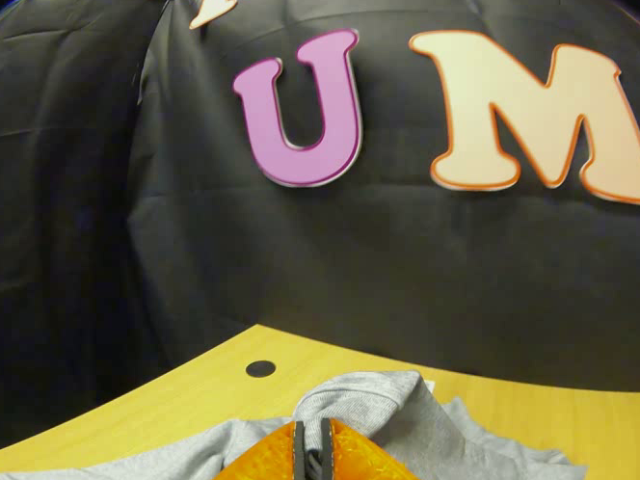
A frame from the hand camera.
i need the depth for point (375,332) About 0.556 meters
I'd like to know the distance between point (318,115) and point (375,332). About 0.467 meters
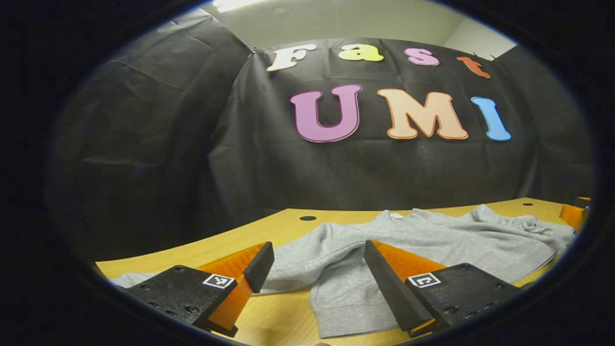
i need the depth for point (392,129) About 0.663 meters
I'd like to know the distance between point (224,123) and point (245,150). About 0.228 meters
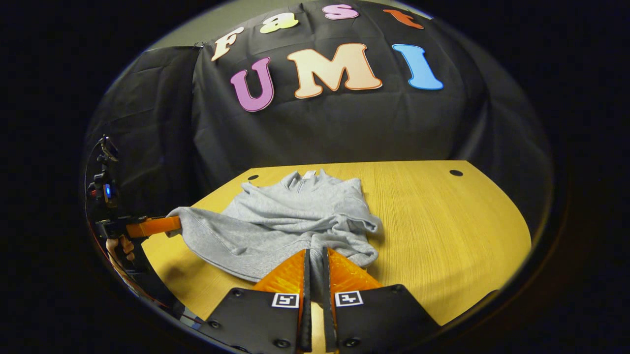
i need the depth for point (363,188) About 0.475 meters
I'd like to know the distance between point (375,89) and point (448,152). About 0.461 meters
